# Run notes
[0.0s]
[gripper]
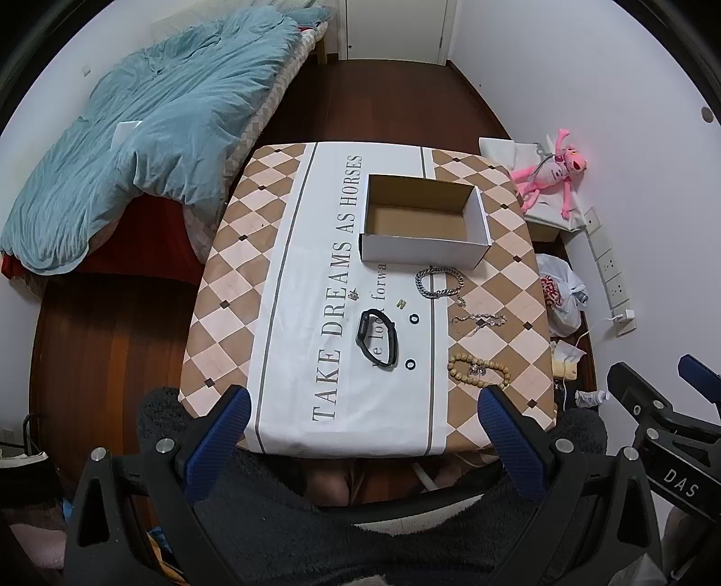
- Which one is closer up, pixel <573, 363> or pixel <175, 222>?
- pixel <175, 222>
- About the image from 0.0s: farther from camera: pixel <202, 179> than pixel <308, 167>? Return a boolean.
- false
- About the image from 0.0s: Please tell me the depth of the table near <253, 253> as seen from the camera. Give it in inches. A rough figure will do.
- 16 in
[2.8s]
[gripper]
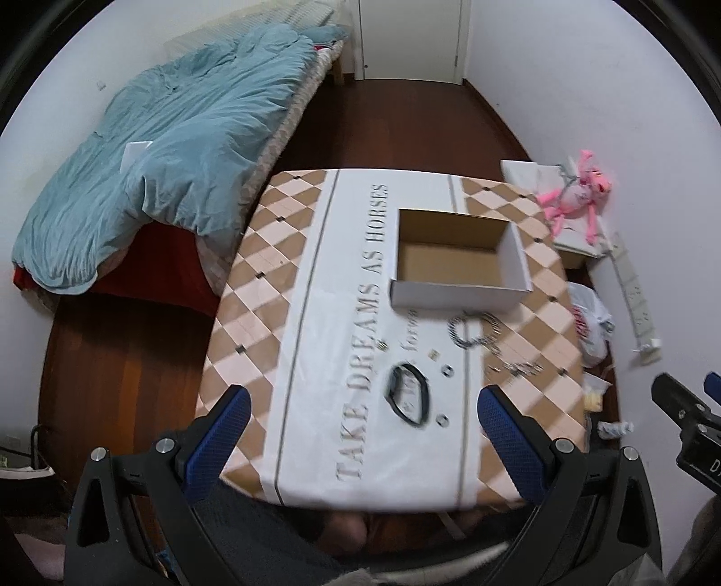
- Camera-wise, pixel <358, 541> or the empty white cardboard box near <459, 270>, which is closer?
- the empty white cardboard box near <459, 270>
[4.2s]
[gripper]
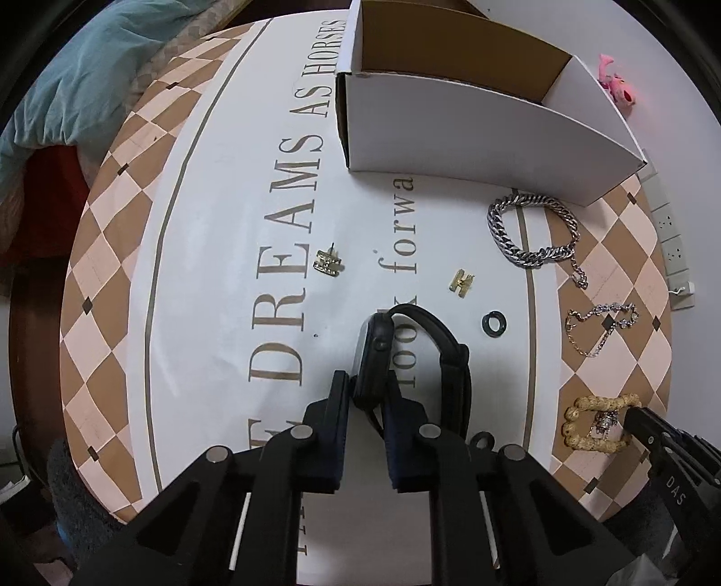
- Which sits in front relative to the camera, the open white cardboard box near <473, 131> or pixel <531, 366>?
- the open white cardboard box near <473, 131>
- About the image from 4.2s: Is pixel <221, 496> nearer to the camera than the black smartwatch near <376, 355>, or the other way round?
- pixel <221, 496>
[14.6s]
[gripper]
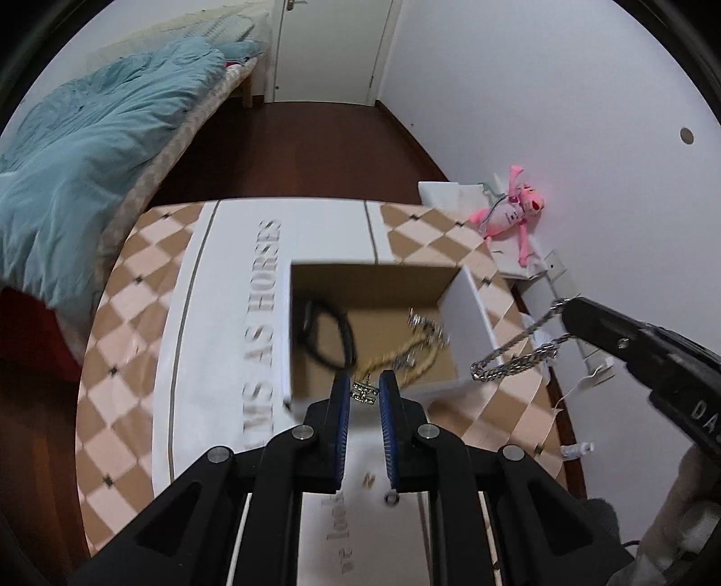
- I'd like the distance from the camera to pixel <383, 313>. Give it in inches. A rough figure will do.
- 12 in
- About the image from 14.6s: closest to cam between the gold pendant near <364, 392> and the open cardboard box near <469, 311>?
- the gold pendant
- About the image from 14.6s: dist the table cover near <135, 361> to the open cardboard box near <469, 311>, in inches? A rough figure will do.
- 14 in
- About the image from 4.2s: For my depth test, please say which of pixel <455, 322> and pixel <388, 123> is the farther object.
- pixel <455, 322>
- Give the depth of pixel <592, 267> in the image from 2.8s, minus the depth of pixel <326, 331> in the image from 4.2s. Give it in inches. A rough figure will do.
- 25 in
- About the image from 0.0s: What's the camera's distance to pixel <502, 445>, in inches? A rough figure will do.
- 3 in
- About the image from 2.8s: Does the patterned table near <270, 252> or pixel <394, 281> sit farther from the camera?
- the patterned table near <270, 252>
